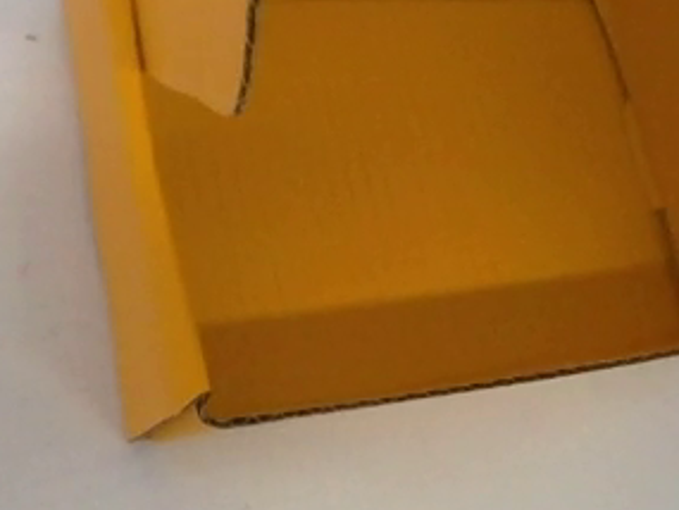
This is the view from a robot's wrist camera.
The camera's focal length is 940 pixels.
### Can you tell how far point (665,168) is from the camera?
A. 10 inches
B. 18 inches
A

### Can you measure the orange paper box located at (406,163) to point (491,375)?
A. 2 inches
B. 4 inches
A

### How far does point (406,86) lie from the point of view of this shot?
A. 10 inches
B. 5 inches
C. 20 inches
A

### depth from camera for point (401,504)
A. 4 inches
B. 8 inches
B

